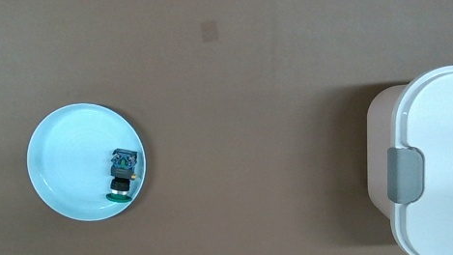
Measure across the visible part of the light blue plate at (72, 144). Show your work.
Actual size ≈ 18.4 cm
Opposite edges: (86, 103), (86, 220)
Size in pixels = 220 - 103 = 117 px
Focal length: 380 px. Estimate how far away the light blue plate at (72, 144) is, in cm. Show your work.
Depth = focal length * actual size / size in pixels = 380 * 18.4 / 117 = 59.8 cm
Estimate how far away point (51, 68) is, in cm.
57.5
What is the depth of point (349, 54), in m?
0.555
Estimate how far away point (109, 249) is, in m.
0.618
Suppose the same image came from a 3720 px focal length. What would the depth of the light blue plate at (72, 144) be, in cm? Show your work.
Depth = focal length * actual size / size in pixels = 3720 * 18.4 / 117 = 585.0 cm
